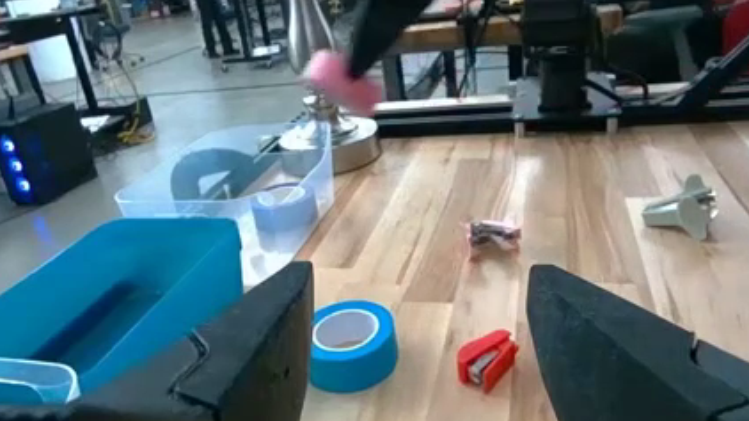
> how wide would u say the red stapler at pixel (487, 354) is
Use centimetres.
The red stapler at pixel (487, 354): about 2.6 centimetres.
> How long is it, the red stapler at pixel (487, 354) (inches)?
It comes to about 1.6 inches.
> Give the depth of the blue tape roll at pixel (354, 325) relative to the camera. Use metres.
Maybe 0.379 metres.
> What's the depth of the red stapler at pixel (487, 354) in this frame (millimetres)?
Close to 349 millimetres.
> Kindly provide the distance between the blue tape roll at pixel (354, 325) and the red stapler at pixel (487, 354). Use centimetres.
I get 8.8 centimetres.
